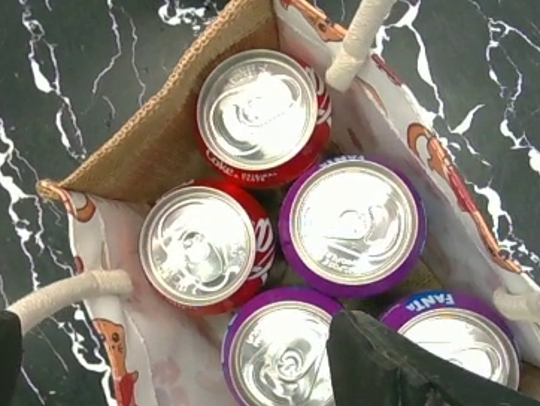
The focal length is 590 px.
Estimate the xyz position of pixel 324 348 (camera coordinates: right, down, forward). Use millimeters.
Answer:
(23, 62, 249)

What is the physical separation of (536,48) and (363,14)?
0.206 metres

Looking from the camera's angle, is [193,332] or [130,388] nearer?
[130,388]

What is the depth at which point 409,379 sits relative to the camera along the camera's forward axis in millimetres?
98

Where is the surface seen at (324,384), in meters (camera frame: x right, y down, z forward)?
(0.023, 0.077, 0.246)

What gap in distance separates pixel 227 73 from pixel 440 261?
0.148 metres

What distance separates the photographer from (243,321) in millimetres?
255

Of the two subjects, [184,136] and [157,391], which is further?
[184,136]

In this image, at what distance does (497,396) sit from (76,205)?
18.5 cm

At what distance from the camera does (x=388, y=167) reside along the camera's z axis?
0.842ft

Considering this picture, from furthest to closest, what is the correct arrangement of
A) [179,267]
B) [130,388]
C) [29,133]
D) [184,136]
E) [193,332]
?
[29,133] > [193,332] > [184,136] > [179,267] > [130,388]

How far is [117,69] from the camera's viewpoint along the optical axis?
39.5cm

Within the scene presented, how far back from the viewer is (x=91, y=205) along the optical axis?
0.820 ft

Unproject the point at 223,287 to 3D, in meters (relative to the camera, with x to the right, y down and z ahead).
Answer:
(-0.021, 0.037, 0.257)

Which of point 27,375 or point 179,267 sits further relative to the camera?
point 27,375

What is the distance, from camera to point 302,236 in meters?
0.258

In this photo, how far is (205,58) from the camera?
24.4cm

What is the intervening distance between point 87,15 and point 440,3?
0.228 m

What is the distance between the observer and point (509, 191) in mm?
362

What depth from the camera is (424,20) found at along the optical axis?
377mm

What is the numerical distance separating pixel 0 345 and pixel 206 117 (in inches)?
6.31

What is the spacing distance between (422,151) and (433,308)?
0.219 ft

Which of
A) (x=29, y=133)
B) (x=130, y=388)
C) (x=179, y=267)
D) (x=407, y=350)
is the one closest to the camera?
(x=407, y=350)
